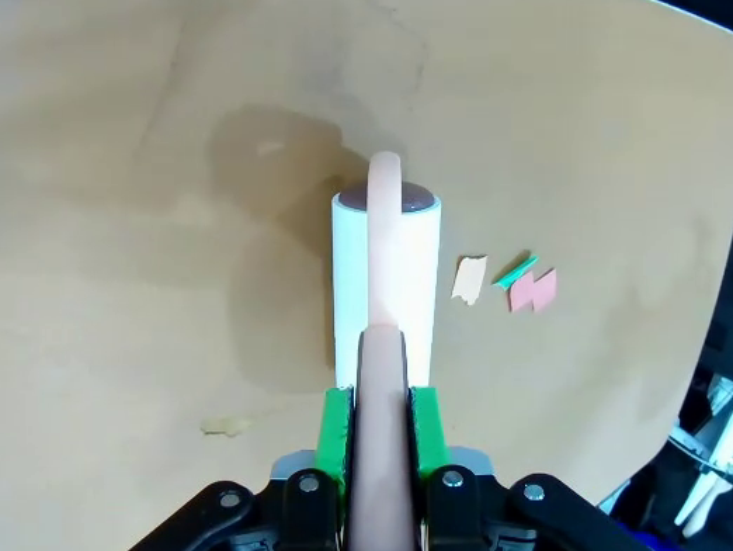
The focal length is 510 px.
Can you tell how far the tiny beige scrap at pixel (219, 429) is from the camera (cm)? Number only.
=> 23.9
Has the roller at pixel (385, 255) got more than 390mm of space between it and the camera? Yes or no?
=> No.
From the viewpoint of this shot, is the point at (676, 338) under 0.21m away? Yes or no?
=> No.
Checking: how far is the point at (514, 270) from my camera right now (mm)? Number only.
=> 304
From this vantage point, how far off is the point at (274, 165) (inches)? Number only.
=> 8.1
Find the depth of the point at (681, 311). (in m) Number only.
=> 0.492
